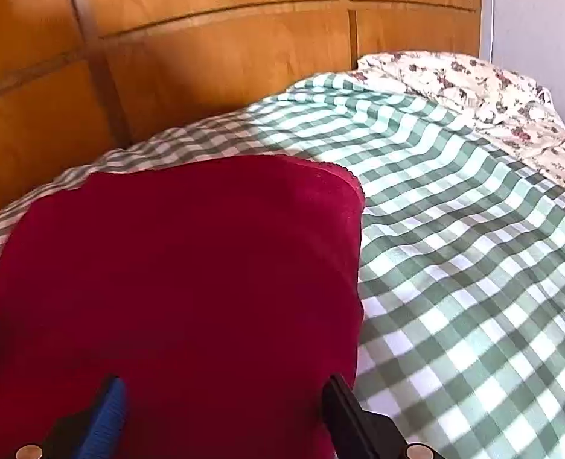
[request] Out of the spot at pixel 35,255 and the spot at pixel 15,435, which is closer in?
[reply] The spot at pixel 15,435
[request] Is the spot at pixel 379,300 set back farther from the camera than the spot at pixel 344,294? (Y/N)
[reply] Y
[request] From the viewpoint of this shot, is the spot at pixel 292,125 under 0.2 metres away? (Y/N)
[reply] N
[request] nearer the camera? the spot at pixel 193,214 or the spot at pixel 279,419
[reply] The spot at pixel 279,419
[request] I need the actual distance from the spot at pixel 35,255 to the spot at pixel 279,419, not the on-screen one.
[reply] 0.171 metres
